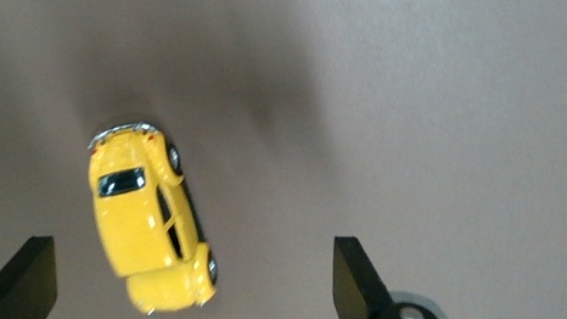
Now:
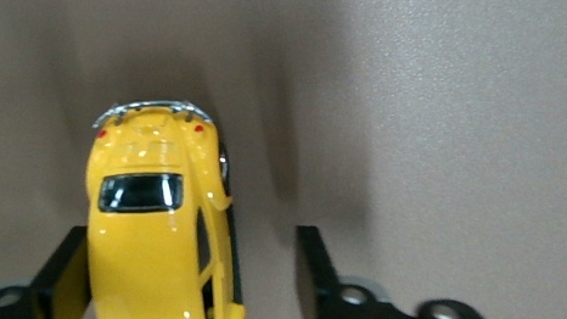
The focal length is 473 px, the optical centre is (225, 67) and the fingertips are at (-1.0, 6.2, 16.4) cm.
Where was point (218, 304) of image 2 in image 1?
[183, 242]
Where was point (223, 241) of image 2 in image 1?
[180, 202]
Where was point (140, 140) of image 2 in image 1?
[117, 151]
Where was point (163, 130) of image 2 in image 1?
[130, 143]
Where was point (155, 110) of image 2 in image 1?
[123, 131]
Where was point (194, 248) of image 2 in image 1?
[159, 210]
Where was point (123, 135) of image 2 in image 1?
[107, 150]
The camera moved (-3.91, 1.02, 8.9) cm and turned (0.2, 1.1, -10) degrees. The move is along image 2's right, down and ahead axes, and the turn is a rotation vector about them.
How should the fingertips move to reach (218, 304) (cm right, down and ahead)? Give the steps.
In image 1: (183, 242)
Lens distortion: small
Corrected for the turn = (183, 242) rotated by (-0.2, -1.1, 10) degrees = (144, 234)
Disparity in x = 144 - 218 = -74 px
Pixels from centre = 144 - 225 = -81 px
Depth = (focal length * move right - pixels from centre * move ahead) / disparity = (473 * (-3.91) - (-81) * 8.9) / (-74) = (-1849.43 - (-720.9)) / (-74) = -1128.53 / (-74) = 15.3 cm
Right of the camera = (x - centre x) * depth / focal length = (218 - 225) * 15.3 / 473 = -0.2 cm
Down from the camera = (y - centre y) * depth / focal length = (304 - 67) * 15.3 / 473 = 7.7 cm
From the fingertips = (right, down, depth) - fingertips = (-0.2, 7.7, 15.3) - (-1.0, 6.2, 16.4) = (0.8, 1.5, -1.1) cm
Would closing now pinch that exact spot? maybe
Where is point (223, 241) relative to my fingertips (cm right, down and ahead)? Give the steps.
In image 1: (180, 202)
Lens distortion: small
Corrected for the turn = (180, 202) rotated by (-0.2, -1.1, 10) degrees = (148, 193)
Disparity in x = 148 - 223 = -75 px
Pixels from centre = 148 - 225 = -77 px
Depth = (focal length * move right - pixels from centre * move ahead) / disparity = (473 * (-3.91) - (-77) * 8.9) / (-75) = (-1849.43 - (-685.3)) / (-75) = -1164.13 / (-75) = 15.5 cm
Right of the camera = (x - centre x) * depth / focal length = (223 - 225) * 15.5 / 473 = -0.1 cm
Down from the camera = (y - centre y) * depth / focal length = (241 - 67) * 15.5 / 473 = 5.7 cm
From the fingertips = (right, down, depth) - fingertips = (-0.1, 5.7, 15.5) - (-1.0, 6.2, 16.4) = (0.9, -0.5, -0.9) cm
Would closing now pinch that exact spot? yes
